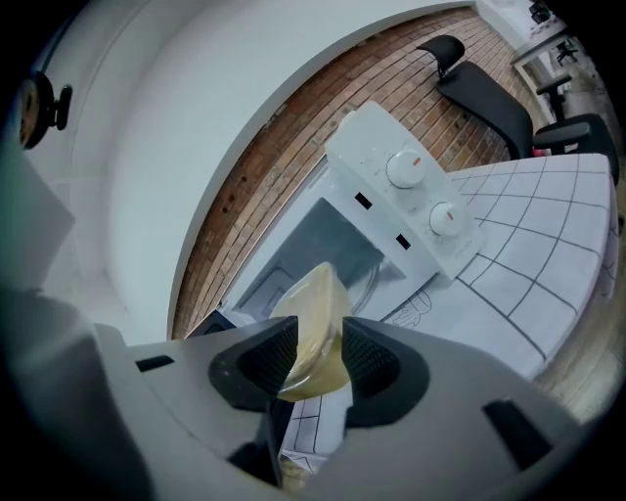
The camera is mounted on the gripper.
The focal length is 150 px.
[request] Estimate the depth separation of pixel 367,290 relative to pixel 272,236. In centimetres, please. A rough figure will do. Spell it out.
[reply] six centimetres
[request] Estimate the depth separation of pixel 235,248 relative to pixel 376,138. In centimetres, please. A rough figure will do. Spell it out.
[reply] sixty-one centimetres
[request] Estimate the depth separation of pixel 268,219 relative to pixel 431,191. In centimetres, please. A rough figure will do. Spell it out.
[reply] fifty-four centimetres
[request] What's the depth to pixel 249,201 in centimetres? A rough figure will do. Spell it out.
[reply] sixty-six centimetres
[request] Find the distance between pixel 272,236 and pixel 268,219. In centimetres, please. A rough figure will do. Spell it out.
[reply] fifty-one centimetres
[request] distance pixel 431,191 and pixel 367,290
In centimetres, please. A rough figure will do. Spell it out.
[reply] nineteen centimetres
